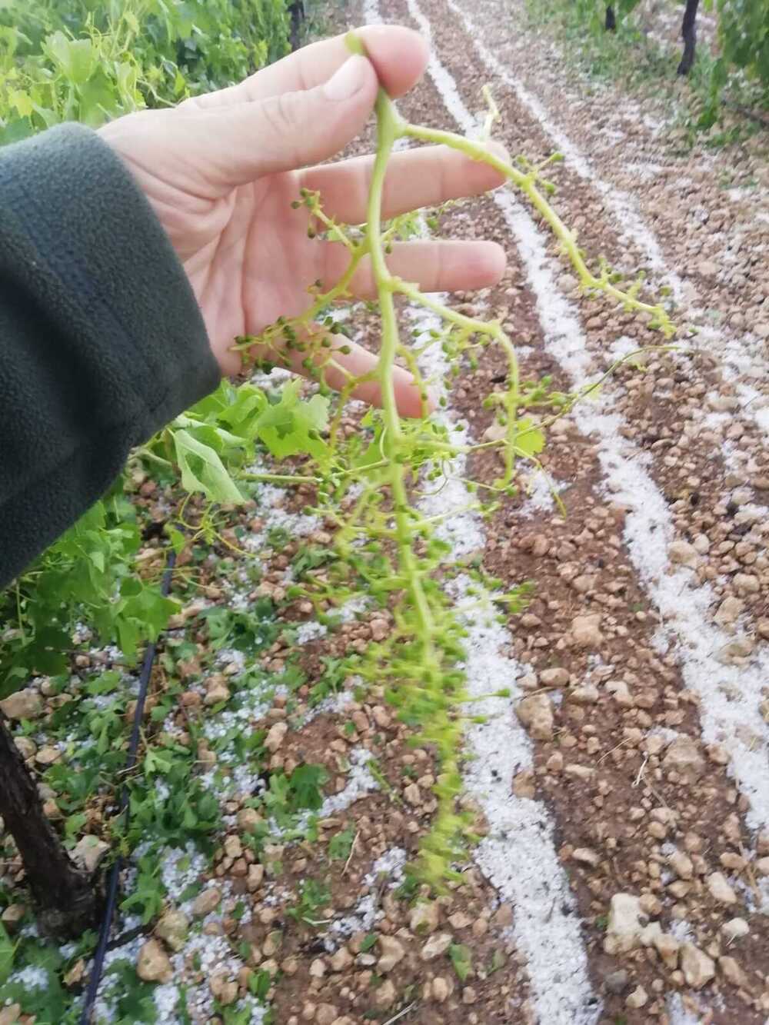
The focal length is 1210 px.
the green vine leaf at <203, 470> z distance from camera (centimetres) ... 85.8
